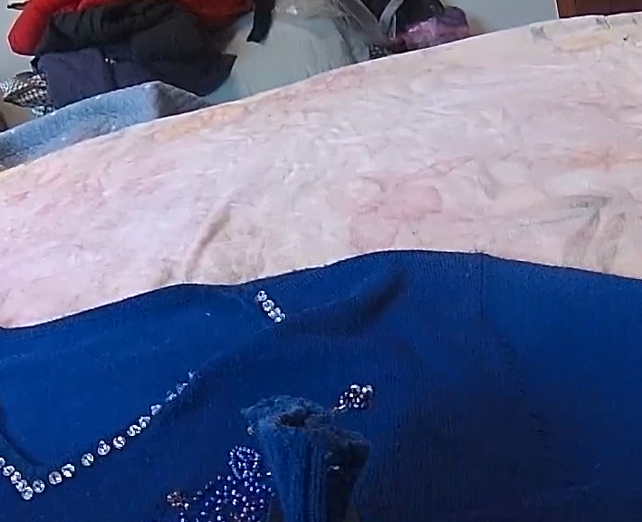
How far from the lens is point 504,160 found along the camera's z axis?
14.46 inches

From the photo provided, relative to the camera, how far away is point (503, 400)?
0.194m

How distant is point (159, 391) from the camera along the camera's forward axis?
0.819 feet

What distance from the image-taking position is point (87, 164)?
653 mm

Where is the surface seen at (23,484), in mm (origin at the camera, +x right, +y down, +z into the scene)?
(-111, 80, 222)

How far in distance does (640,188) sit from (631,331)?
0.404ft

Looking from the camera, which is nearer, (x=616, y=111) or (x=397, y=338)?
(x=397, y=338)

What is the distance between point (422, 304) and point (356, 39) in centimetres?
180.6

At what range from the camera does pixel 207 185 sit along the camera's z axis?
0.480 meters

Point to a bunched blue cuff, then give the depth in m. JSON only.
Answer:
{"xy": [309, 459], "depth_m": 0.103}

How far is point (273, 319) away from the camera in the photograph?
27.0 centimetres

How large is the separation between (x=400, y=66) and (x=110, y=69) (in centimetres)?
128.3

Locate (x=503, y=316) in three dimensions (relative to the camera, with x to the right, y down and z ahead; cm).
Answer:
(6.3, 1.8, 22.8)

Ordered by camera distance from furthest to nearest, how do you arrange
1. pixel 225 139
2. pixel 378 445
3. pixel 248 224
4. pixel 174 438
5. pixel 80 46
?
pixel 80 46
pixel 225 139
pixel 248 224
pixel 174 438
pixel 378 445

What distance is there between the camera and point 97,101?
1.000 metres

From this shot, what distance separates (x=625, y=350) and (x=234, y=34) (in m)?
1.870

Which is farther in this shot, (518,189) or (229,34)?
(229,34)

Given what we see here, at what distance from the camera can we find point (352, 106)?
548mm
